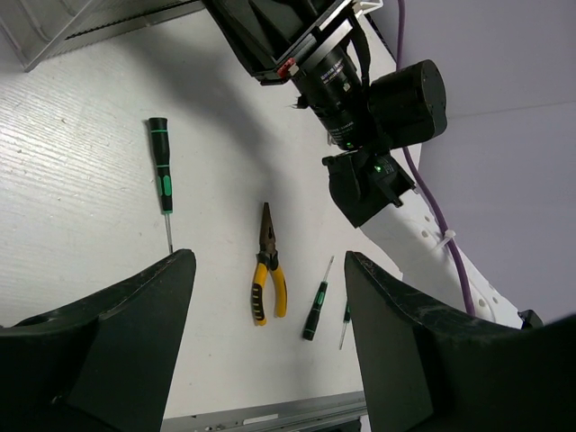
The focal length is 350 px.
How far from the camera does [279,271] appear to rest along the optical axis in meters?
0.499

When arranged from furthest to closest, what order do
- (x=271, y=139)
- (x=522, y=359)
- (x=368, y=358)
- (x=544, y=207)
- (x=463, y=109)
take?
(x=463, y=109) > (x=544, y=207) > (x=271, y=139) > (x=368, y=358) > (x=522, y=359)

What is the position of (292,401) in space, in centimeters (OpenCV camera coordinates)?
(1.7, 28.5, 55.0)

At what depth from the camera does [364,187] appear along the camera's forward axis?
361mm

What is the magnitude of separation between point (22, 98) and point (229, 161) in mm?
216

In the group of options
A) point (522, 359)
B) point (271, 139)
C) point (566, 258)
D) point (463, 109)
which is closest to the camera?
point (522, 359)

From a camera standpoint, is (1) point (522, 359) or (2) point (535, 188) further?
(2) point (535, 188)

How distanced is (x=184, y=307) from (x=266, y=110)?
15.46 inches

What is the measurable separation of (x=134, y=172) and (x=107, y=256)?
8.5 cm

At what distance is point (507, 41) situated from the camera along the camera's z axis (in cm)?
67.8

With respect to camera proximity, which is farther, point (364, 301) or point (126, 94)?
point (126, 94)

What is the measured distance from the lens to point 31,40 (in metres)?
0.272

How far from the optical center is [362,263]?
12.4 centimetres

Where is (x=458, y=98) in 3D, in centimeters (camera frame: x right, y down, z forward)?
(43.8, -29.9, 86.5)

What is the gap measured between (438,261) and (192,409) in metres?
0.325

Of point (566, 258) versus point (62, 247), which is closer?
point (62, 247)

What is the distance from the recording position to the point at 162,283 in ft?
0.369

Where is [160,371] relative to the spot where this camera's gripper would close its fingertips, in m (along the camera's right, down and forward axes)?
(-0.033, 0.031, -0.039)

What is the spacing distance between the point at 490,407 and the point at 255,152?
44.0 cm

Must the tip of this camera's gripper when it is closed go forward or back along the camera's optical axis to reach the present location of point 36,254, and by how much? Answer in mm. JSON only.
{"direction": "forward", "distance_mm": 142}

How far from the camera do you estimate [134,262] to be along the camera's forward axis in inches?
13.93

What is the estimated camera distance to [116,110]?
0.335 metres

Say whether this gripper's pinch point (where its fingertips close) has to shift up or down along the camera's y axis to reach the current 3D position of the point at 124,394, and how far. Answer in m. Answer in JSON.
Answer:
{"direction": "down", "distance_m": 0.027}

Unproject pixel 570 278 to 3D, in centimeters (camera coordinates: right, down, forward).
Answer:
(57.6, 11.8, 69.7)

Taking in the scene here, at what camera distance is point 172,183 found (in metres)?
0.382

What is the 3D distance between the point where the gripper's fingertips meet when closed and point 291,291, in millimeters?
398

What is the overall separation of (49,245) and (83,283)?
0.149 ft
